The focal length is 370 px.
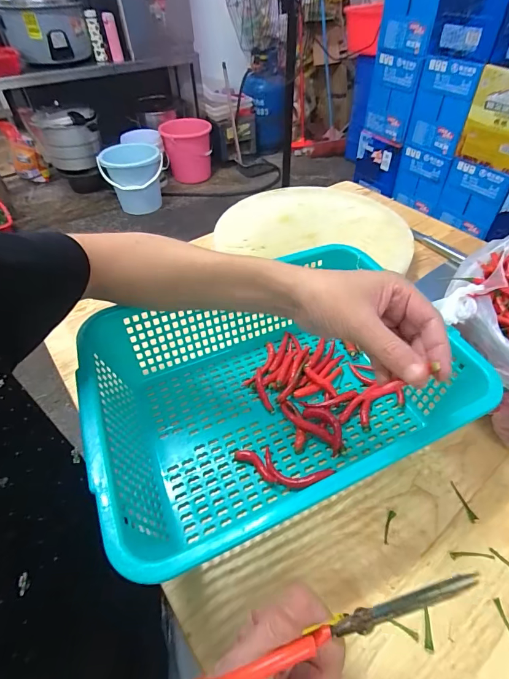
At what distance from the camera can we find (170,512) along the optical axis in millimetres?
399

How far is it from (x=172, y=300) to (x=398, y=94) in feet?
4.822

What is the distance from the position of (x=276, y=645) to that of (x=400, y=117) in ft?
5.458

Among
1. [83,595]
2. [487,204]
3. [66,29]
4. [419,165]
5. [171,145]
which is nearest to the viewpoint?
[83,595]

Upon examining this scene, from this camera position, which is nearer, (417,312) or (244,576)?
(417,312)

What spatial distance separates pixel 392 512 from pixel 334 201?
2.009 ft

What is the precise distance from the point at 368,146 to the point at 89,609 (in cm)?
173.9

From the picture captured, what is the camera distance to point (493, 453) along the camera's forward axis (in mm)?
425

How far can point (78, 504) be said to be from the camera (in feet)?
1.268

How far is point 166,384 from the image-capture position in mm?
509

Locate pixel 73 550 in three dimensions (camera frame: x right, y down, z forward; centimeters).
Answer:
(-17.6, 20.4, 37.8)

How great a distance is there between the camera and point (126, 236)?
375mm

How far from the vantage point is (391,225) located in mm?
689

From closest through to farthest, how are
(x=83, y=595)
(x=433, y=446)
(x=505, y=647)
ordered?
1. (x=505, y=647)
2. (x=83, y=595)
3. (x=433, y=446)

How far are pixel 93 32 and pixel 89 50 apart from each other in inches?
3.78

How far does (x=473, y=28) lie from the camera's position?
1.042 m

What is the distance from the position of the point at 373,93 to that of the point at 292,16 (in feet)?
1.393

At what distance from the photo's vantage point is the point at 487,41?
1039 mm

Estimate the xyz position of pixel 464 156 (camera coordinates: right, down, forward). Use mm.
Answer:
(741, -649, 1222)

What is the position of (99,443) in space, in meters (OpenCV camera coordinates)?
(-0.137, 0.091, 0.339)

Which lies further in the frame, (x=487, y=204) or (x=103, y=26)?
(x=103, y=26)

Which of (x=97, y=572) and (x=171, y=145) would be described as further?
(x=171, y=145)

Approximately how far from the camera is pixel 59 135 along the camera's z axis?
218.4cm
